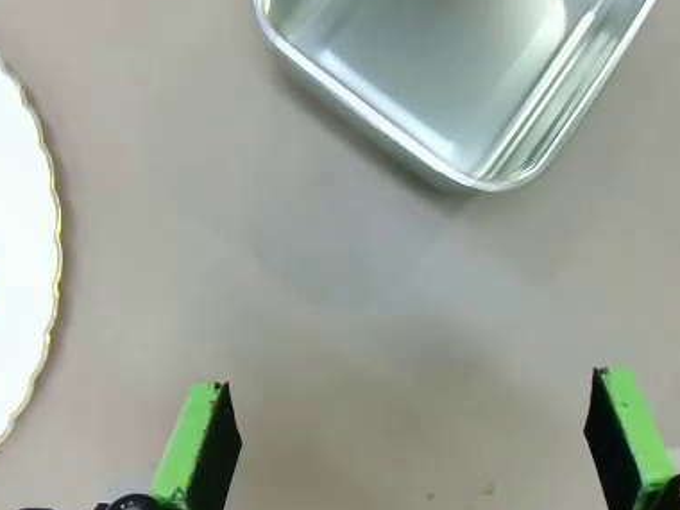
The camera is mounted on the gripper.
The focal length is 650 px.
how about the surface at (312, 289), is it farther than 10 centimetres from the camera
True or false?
True

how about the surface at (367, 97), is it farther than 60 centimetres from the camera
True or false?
False

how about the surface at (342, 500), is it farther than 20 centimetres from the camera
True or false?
True

